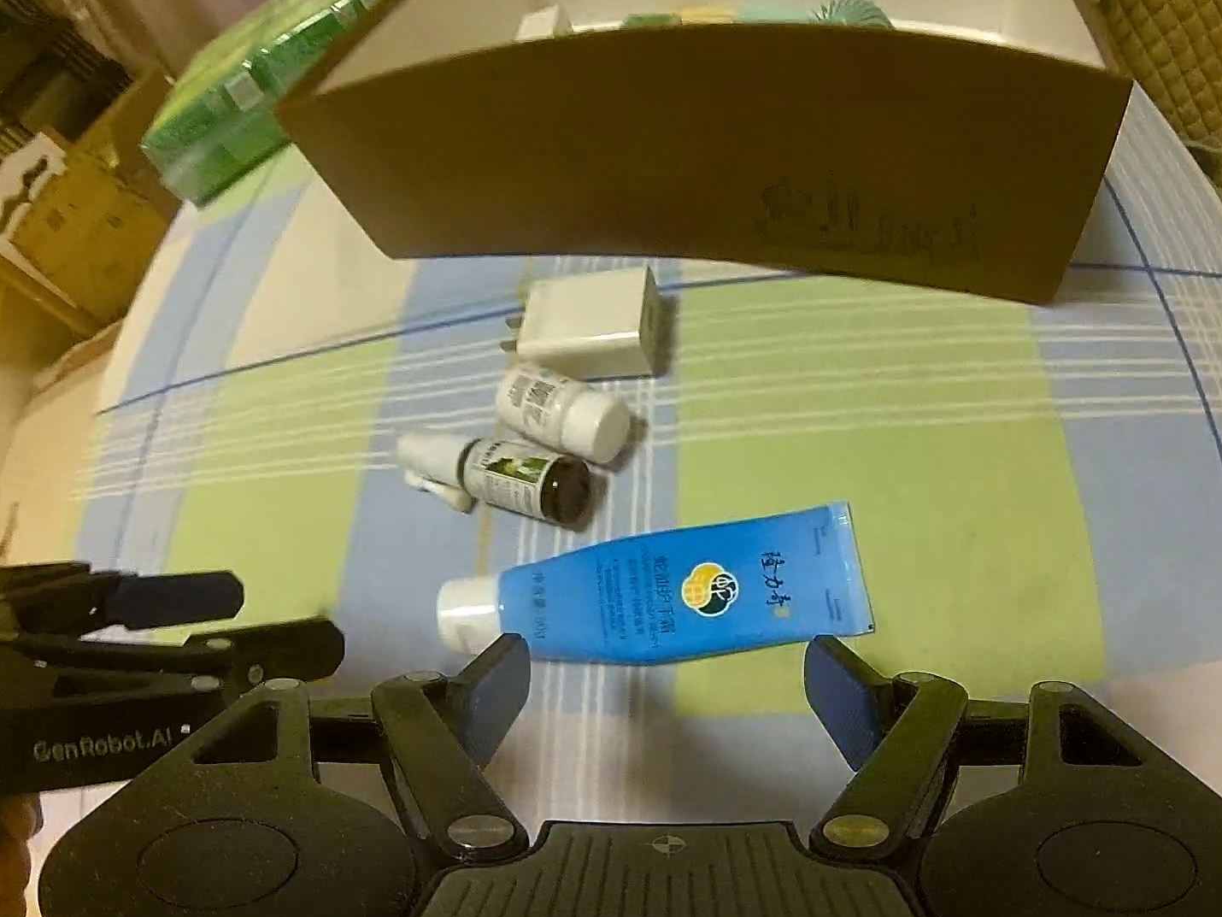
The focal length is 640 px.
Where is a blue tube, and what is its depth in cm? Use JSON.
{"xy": [670, 599], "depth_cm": 20.5}
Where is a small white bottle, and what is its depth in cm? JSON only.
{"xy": [563, 414], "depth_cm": 22.5}
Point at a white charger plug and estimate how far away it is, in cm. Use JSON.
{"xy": [587, 321], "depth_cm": 24.0}
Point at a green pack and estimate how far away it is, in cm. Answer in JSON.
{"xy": [259, 102], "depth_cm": 37.2}
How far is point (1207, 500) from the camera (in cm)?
18.1
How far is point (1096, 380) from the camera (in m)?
0.210
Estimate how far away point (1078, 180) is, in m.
0.162
